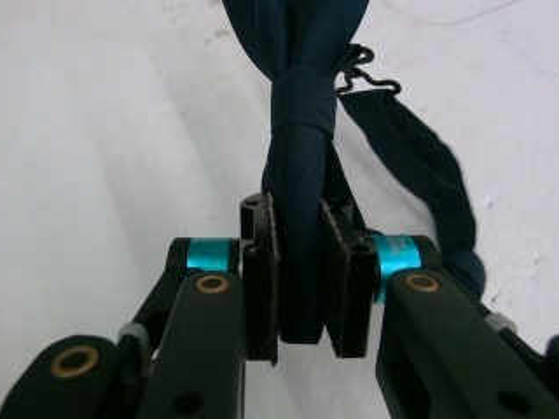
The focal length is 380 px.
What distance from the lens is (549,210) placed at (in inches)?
6.80

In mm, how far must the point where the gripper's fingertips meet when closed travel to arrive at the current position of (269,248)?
35

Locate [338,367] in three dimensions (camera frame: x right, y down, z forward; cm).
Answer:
(2.1, 5.8, 14.1)

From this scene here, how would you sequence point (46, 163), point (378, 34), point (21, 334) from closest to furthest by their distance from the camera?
point (21, 334)
point (46, 163)
point (378, 34)

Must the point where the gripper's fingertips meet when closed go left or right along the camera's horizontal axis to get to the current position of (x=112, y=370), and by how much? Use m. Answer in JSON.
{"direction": "left", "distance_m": 0.025}

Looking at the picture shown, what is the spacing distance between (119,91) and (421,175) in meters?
0.157

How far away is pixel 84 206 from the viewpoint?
0.543 ft

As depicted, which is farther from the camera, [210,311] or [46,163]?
[46,163]

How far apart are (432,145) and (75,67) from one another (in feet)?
0.630

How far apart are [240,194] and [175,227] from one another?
1.27 inches

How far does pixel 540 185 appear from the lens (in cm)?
17.8

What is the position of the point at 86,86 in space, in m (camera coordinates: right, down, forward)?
(-0.104, -0.066, 0.196)

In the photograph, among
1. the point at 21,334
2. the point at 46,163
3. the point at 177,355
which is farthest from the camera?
the point at 46,163

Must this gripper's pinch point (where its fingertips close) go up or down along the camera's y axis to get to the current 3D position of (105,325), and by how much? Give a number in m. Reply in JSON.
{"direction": "down", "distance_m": 0.037}

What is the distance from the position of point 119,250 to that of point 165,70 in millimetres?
104

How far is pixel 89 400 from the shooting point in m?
0.047

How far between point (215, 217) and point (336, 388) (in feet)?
0.272

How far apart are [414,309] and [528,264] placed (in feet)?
0.412

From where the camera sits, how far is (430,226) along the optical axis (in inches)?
6.59

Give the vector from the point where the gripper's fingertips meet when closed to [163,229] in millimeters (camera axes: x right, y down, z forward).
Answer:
(-52, 0, 50)

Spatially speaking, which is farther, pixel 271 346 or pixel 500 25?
pixel 500 25

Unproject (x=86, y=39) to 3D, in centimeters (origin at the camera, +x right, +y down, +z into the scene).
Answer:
(-11.2, -9.9, 21.2)

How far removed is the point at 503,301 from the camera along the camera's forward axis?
0.506ft

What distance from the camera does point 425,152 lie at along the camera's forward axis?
0.180m

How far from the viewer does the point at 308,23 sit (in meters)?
0.090

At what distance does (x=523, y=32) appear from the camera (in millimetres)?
222

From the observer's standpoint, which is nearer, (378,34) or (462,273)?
(462,273)
